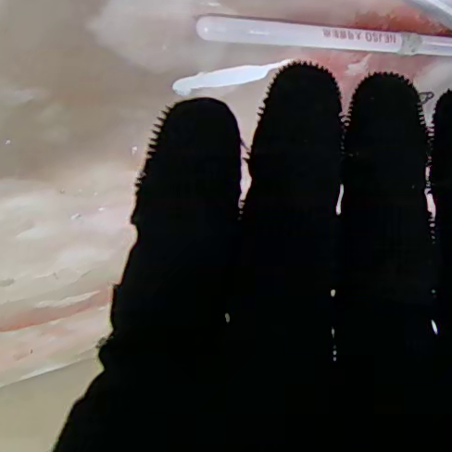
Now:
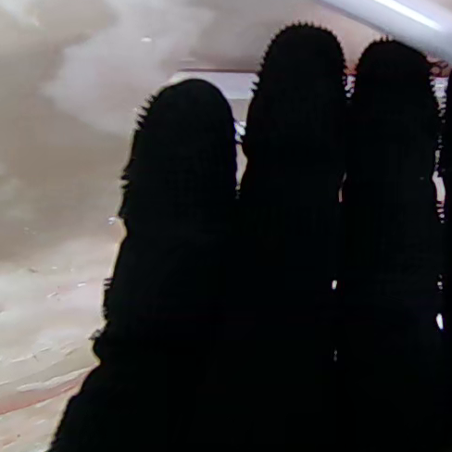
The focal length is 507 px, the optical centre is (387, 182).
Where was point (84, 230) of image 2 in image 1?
[110, 155]
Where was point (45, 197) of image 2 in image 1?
[79, 123]
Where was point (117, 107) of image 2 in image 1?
[150, 45]
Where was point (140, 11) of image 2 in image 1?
out of view
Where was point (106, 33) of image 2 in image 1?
out of view
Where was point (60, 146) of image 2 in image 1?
[97, 77]
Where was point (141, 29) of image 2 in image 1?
out of view
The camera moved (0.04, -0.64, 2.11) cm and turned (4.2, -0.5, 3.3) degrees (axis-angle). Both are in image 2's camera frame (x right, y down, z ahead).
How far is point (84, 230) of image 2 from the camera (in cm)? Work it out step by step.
Match in image 1: (110, 155)
Lens distortion: small
With the camera's turn undone = (110, 155) rotated by (-4.2, 0.5, -3.3) degrees = (116, 208)
Shift in x = 116 - 84 = 32 px
Pixels from centre = 116 - 387 = -271 px
Depth = (focal length * move right - pixels from centre * move ahead) / shift = (507 * 0.04 - (-271) * 2.11) / 32 = (20.28 - (-571.81)) / 32 = 592.09 / 32 = 18.5 cm
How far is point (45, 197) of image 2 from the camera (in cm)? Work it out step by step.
Match in image 1: (79, 123)
Lens distortion: small
With the camera's turn undone = (79, 123) rotated by (-4.2, 0.5, -3.3) degrees = (85, 178)
Shift in x = 85 - 45 = 40 px
Pixels from centre = 85 - 387 = -302 px
Depth = (focal length * move right - pixels from centre * move ahead) / shift = (507 * 0.04 - (-302) * 2.11) / 40 = (20.28 - (-637.22)) / 40 = 657.5 / 40 = 16.4 cm
